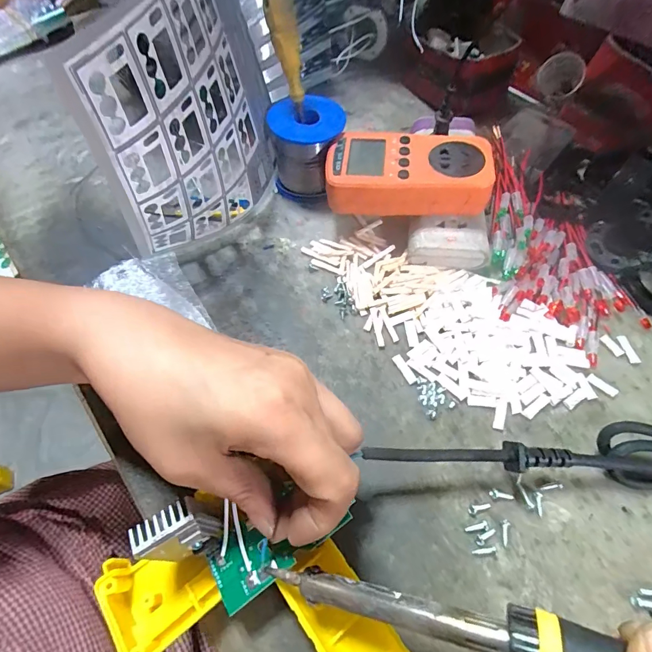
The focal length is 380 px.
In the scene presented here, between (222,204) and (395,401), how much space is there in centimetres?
19.8

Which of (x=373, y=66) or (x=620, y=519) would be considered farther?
(x=373, y=66)

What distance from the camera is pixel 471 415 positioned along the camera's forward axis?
0.26 meters

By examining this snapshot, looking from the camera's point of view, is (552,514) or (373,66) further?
(373,66)

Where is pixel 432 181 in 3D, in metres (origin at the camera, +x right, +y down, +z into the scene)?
(0.081, -0.109, 0.289)

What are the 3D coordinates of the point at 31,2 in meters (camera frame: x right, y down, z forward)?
(-0.354, -0.390, 0.462)

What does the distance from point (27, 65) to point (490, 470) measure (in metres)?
0.64

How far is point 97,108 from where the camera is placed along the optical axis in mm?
167

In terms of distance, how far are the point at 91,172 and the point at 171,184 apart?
193mm

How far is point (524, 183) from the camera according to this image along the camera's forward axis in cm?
35.6

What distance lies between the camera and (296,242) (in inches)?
13.29

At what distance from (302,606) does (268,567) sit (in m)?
0.03

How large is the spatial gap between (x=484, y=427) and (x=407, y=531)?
3.34 inches

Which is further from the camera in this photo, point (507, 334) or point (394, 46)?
point (394, 46)

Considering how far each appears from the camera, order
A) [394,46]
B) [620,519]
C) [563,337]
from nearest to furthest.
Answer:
[620,519] < [563,337] < [394,46]

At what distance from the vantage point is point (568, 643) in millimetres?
133

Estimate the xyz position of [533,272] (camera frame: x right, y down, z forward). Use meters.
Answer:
(0.164, -0.042, 0.304)

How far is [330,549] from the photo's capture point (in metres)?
0.20

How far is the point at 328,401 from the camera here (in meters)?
0.18

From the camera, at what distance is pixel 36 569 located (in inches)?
12.58

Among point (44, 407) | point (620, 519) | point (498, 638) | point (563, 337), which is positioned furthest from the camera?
point (44, 407)

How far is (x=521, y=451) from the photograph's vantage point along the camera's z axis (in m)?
0.22

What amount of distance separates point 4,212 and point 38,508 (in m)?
0.28
